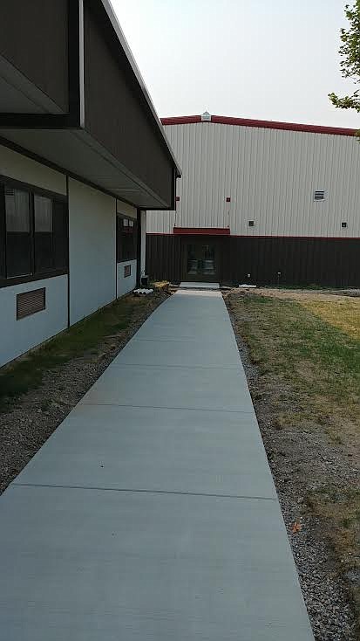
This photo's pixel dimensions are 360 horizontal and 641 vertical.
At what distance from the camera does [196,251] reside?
2380cm

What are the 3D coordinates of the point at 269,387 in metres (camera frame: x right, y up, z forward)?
(1.11, -0.82, 6.70)

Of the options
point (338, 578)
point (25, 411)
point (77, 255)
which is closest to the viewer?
point (338, 578)

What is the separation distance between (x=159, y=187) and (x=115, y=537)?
11.7 metres

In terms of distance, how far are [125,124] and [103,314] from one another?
17.7ft

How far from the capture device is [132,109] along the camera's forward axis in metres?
8.84

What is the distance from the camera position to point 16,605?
2637 millimetres

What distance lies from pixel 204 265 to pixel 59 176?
15.1 meters

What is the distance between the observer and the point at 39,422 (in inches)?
208

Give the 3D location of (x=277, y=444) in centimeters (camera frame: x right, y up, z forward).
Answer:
(88, -112, 491)

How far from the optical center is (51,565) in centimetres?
296

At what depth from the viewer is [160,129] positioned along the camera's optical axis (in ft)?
39.7

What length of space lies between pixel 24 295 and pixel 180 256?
16301 mm

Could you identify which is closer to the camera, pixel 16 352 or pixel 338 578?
pixel 338 578

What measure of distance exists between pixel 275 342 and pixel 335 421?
416cm

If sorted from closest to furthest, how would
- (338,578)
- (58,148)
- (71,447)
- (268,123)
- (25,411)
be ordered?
(338,578)
(71,447)
(25,411)
(58,148)
(268,123)

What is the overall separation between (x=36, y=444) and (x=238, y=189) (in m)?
20.0

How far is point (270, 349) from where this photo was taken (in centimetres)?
895

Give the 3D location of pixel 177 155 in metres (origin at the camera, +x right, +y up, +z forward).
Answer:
(-0.11, 7.12, 23.36)

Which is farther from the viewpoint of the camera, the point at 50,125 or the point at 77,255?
the point at 77,255

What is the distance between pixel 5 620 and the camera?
2539mm

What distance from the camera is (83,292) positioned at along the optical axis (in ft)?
36.8

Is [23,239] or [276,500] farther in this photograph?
[23,239]
